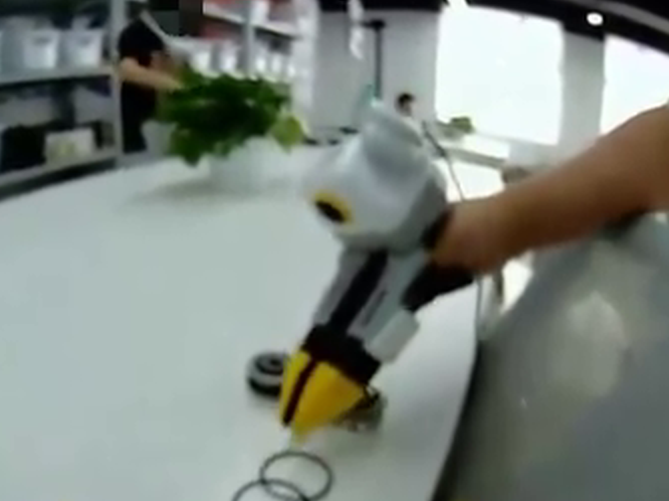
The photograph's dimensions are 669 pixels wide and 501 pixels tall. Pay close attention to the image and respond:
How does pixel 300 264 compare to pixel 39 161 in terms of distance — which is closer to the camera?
pixel 300 264

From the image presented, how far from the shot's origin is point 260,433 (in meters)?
0.266

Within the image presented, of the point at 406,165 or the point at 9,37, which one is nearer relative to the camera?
the point at 406,165

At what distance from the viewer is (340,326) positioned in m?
0.275

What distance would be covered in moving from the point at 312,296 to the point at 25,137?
2303mm

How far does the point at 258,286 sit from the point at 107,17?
2.822 meters

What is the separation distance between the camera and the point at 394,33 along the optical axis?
494.9 centimetres

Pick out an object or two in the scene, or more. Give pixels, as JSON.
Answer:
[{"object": "washed-out window", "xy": [509, 71]}]

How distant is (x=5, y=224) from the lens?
2.321 ft

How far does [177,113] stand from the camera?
88.0 cm

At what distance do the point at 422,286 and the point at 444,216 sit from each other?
0.057m

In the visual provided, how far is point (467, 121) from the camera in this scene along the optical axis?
13.951 ft

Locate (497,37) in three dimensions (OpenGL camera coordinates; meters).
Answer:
(2.053, 2.601, -4.466)

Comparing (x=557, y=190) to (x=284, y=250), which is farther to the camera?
(x=284, y=250)

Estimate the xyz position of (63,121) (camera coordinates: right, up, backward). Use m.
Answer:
(-1.799, 0.979, -2.442)

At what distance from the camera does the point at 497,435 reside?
0.287 meters

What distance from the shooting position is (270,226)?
2.361 ft

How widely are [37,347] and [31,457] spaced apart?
151 millimetres
